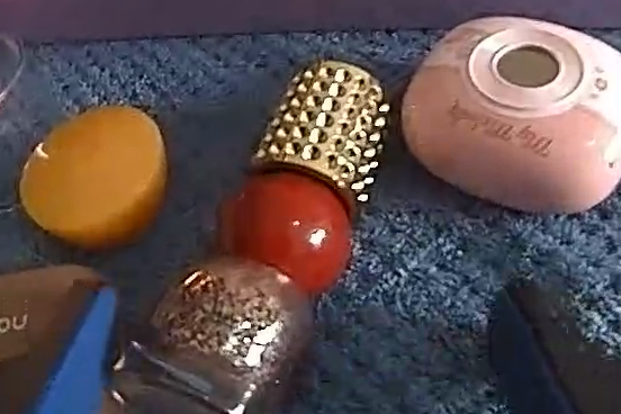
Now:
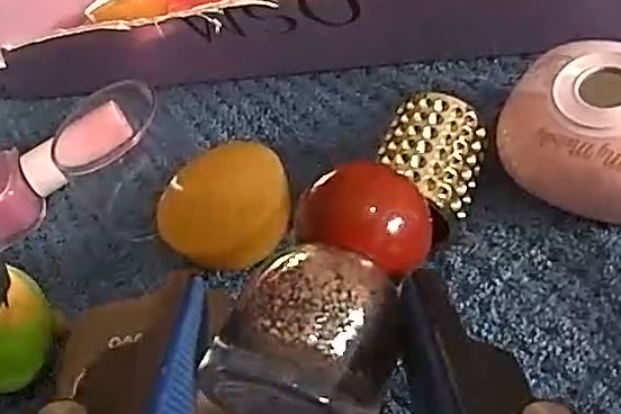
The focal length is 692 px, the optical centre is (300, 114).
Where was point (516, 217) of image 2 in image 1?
[420, 201]
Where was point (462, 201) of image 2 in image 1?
[364, 182]
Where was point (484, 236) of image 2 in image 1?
[385, 221]
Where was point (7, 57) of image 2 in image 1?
out of view
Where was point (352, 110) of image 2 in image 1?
[236, 78]
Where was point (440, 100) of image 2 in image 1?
[341, 70]
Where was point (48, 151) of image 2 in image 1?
out of view
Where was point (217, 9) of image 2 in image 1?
out of view
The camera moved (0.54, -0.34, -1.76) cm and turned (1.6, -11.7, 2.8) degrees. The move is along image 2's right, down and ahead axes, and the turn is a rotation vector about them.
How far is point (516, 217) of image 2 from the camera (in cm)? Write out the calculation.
Match in image 1: (420, 201)
Lens distortion: too large to triangulate
Estimated depth ≈ 15.8 cm
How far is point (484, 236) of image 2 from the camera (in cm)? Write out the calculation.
Match in image 1: (385, 221)
Lens distortion: too large to triangulate
Estimated depth ≈ 15.8 cm
